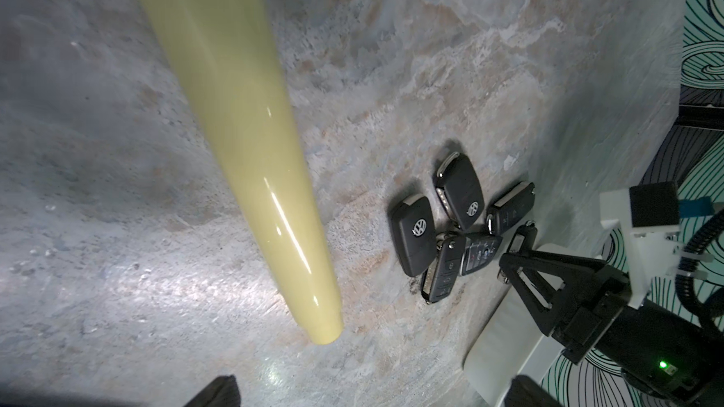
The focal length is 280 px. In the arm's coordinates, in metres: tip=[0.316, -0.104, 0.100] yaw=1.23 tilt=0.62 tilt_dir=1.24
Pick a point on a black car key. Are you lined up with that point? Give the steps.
Black car key: at (458, 187)
Spot straight below the gripper: (298, 289)
Offset right in the picture ≈ 0.137 m
Offset up in the picture ≈ 0.021 m
Picture right, in the arm's axes = (cos(yaw), sin(yaw)) = (cos(1.23), sin(1.23)) = (0.334, 0.942)
Picture up, in the arm's axes = (-sin(yaw), cos(yaw)) = (-0.942, 0.334)
Move = offset right × picture right + offset up × picture up = 0.137 × (0.334, 0.942) + 0.021 × (-0.942, 0.334) = (0.026, 0.136) m
Goal = tip + move = (0.316, -0.104) + (0.026, 0.136) = (0.342, 0.032) m
Length of the move = √(0.026² + 0.136²) = 0.138 m
Lined up (within 0.02 m)? 0.138 ≥ 0.02, so no
